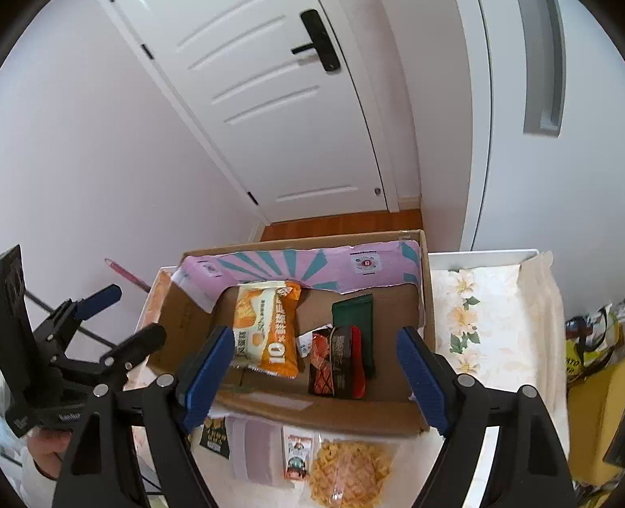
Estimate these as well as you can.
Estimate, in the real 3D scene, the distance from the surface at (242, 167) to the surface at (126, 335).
about 992 mm
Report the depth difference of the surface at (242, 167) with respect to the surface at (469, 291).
about 984 mm
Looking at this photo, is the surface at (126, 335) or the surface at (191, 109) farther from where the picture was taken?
the surface at (191, 109)
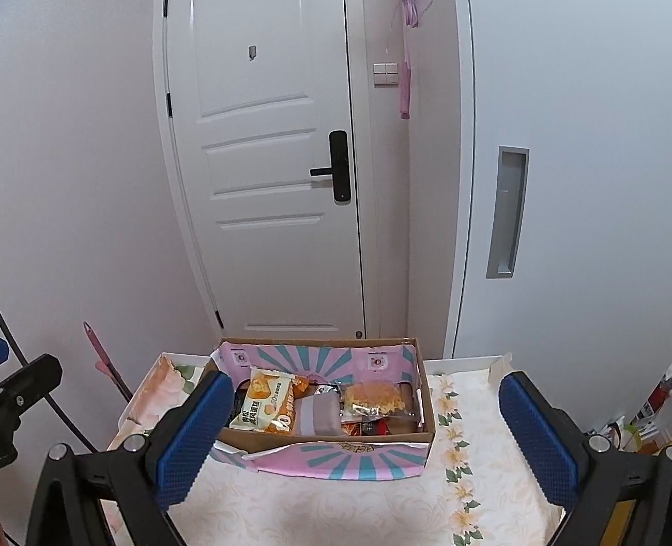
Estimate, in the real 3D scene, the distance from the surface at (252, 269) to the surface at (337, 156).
about 630 mm
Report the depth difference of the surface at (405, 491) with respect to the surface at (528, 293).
about -117 mm
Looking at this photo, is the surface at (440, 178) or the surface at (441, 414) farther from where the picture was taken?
the surface at (440, 178)
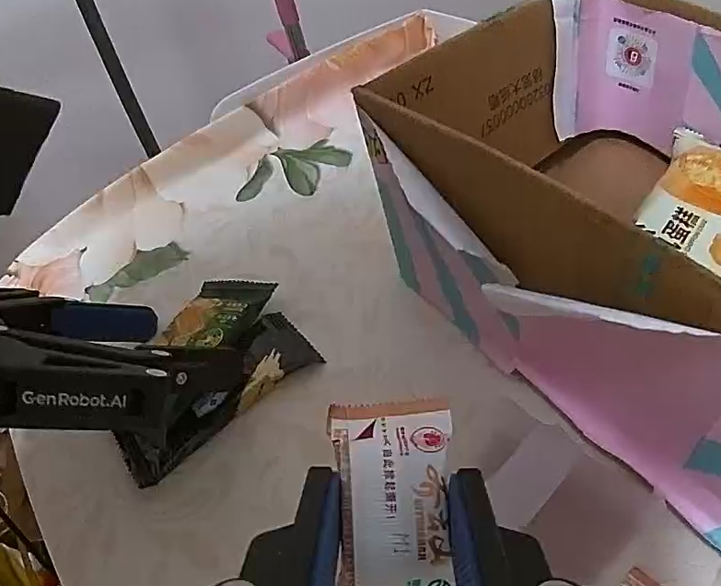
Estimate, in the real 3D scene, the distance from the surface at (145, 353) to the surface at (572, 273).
about 147 mm
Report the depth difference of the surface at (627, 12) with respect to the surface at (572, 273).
about 94 mm
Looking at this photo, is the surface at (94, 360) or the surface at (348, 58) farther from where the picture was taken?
the surface at (348, 58)
